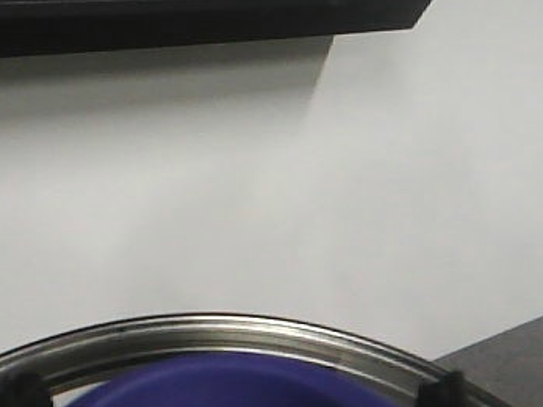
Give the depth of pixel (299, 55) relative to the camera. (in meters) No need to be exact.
The camera is 0.50 meters from pixel (299, 55).
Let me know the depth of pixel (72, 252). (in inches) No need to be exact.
Looks like 17 inches.
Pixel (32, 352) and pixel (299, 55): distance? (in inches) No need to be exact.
About 15 inches.
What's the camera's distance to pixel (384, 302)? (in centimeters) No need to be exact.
Approximately 64 centimeters.
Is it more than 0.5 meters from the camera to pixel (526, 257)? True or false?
true
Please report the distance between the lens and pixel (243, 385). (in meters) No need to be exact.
About 0.09 meters from the camera.
